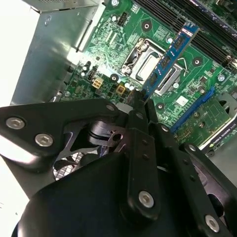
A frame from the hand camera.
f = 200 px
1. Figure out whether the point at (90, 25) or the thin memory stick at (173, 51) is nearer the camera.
The thin memory stick at (173, 51)
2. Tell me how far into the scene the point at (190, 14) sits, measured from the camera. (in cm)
20.5 centimetres
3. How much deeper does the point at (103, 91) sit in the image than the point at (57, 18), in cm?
14.7 centimetres
